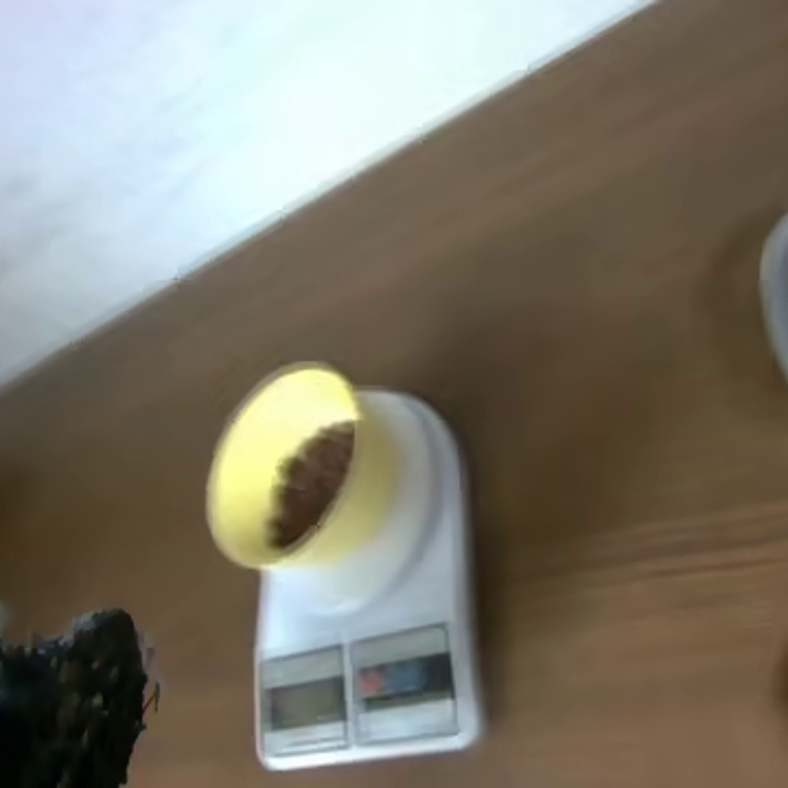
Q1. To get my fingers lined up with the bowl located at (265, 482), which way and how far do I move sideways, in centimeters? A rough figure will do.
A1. left by 14 cm

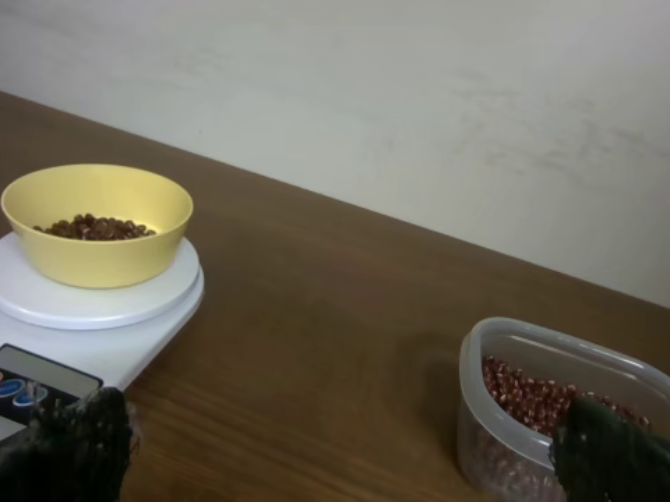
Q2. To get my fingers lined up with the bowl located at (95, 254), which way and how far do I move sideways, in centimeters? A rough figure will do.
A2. left by 16 cm

